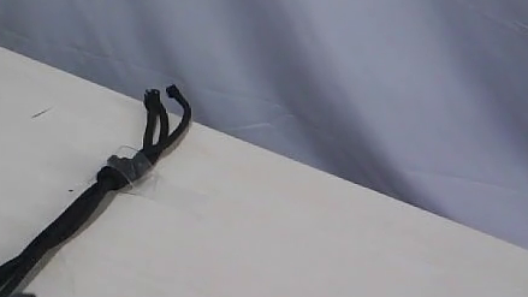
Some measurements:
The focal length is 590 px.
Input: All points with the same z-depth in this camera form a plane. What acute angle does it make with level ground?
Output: 53°.
